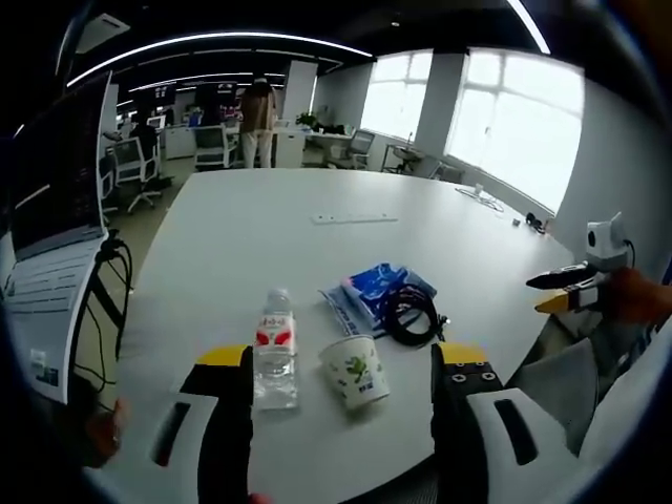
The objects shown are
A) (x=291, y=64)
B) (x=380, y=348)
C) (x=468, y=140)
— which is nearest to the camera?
(x=380, y=348)

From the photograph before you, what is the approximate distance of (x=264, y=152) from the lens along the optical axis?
2.48 m

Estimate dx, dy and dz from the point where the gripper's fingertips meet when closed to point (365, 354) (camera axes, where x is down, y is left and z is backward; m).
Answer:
(0.069, -0.029, -0.110)

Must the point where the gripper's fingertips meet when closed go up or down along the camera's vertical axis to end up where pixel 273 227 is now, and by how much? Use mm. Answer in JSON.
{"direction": "up", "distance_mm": 108}

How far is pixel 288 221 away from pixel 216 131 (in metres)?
2.24

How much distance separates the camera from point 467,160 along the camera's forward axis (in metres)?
2.40

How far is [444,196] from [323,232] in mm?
911

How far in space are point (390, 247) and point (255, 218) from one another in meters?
0.37

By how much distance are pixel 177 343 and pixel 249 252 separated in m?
0.25

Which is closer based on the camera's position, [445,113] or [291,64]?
[445,113]

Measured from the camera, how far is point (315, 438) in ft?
0.60

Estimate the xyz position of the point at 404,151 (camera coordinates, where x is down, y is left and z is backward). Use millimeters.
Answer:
(-1429, -900, -2919)

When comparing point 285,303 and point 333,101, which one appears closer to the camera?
point 285,303

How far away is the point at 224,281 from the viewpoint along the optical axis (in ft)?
1.19

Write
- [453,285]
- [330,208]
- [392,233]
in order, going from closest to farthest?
[453,285], [392,233], [330,208]

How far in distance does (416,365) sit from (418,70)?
4.28 meters

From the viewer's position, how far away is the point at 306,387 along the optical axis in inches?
9.38

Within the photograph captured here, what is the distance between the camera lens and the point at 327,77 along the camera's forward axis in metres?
5.35

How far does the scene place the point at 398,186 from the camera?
1.10 m

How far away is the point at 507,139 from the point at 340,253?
8.842ft

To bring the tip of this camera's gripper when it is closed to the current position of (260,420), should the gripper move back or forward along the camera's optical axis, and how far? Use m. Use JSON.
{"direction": "forward", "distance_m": 0.063}

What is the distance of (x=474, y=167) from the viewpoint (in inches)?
90.43

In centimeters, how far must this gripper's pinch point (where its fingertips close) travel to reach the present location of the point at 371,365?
13.4

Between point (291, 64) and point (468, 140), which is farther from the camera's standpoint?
point (291, 64)

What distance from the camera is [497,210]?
127.1 cm

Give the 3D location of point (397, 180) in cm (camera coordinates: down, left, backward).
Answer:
(-41.2, -32.1, -123.7)

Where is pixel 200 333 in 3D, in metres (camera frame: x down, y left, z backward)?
(0.124, 0.212, -0.263)
